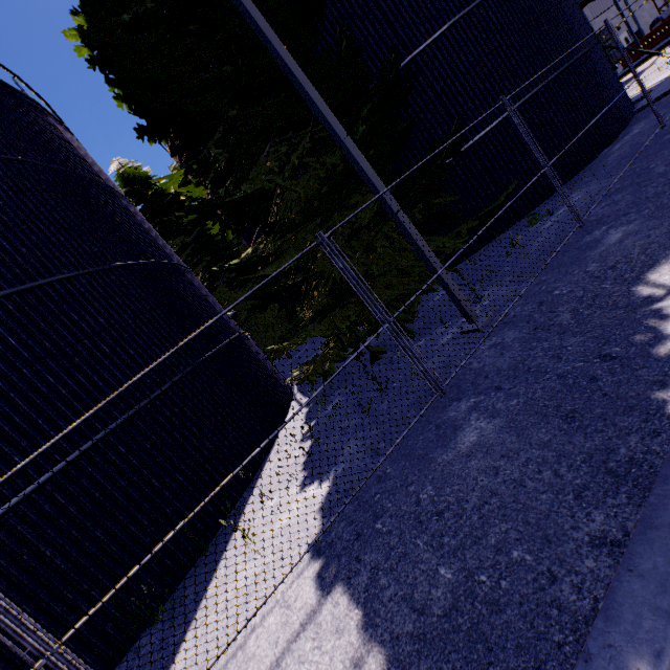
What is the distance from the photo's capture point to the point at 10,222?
6.82 meters

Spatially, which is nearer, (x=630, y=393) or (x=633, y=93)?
(x=630, y=393)

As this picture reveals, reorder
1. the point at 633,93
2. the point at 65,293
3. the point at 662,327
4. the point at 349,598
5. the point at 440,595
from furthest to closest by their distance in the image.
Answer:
1. the point at 633,93
2. the point at 65,293
3. the point at 662,327
4. the point at 349,598
5. the point at 440,595

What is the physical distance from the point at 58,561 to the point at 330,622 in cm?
469

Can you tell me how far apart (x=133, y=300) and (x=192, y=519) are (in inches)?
203

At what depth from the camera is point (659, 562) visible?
6.33 ft

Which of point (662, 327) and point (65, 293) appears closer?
point (662, 327)

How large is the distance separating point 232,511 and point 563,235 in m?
9.46

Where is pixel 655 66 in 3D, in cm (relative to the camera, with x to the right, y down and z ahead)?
(1895, -1586, 1978)

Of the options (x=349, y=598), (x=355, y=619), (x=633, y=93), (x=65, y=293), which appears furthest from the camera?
(x=633, y=93)

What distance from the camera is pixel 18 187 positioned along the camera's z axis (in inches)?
291

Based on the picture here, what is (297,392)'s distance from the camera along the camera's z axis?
1223cm

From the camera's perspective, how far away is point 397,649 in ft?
9.32

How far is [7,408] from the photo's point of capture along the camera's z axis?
18.1 feet

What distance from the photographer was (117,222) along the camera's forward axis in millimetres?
9469

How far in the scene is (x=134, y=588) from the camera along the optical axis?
5.64 metres

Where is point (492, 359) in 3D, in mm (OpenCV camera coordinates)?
(2471, 386, 5254)

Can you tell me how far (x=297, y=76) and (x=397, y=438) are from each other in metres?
6.15

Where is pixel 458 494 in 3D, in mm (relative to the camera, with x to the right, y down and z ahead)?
(1324, 1718, 3605)

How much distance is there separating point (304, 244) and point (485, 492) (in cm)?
669

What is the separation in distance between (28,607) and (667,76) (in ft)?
80.3

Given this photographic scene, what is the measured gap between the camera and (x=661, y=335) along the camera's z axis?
3.85m
